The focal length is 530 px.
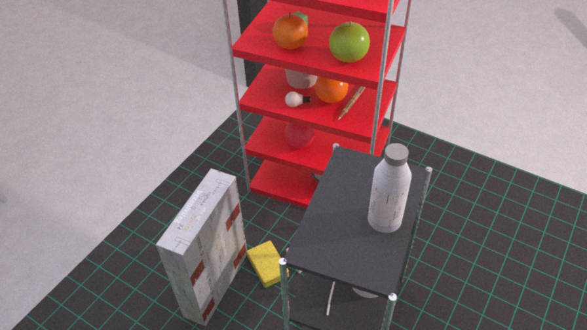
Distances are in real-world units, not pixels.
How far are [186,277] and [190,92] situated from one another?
2076 millimetres

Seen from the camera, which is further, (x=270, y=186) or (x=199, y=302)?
(x=270, y=186)

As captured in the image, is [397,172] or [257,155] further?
[257,155]

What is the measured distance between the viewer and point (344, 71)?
93.2 cm

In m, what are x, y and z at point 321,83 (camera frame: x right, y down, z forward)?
(0.055, -0.162, 1.042)

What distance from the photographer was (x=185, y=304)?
3.356ft

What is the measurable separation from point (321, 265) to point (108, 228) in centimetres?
175.3

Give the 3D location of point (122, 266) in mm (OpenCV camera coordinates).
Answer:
(-379, 225, 1160)

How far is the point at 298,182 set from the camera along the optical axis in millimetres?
1291

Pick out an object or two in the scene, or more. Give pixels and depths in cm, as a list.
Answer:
- sponge (266, 264): 112.2 cm
- bulb (296, 99): 105.2 cm
- bottle (390, 190): 70.3 cm
- pencil (352, 101): 106.6 cm

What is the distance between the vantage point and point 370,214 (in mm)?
770

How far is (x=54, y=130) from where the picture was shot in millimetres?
2696

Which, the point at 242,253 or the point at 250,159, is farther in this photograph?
the point at 250,159

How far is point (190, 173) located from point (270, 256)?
0.344 m

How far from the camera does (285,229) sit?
1.218 meters

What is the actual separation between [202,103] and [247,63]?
1.063ft

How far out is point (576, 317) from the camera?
105.8cm

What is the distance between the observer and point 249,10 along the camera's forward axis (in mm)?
2505
